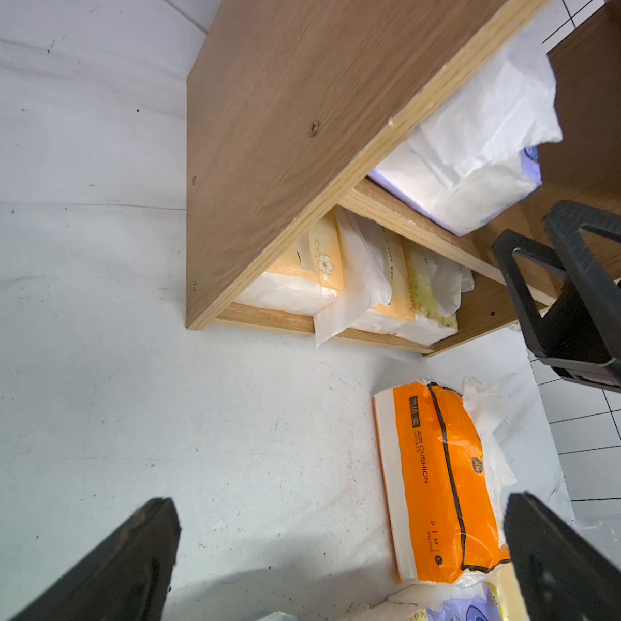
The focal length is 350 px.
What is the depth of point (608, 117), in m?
0.350
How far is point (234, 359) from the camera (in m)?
0.279
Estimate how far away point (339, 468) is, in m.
0.312
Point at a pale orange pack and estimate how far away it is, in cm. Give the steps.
Pixel: (444, 525)
Endpoints: (386, 494), (485, 470)
Size in pixels = sqrt((485 - 386)^2 + (494 - 470)^2) = 102 px
Real size ≈ 9.0 cm
Distance = focal length * real size / size in pixels = 350 * 9.0 / 102 = 30.9 cm
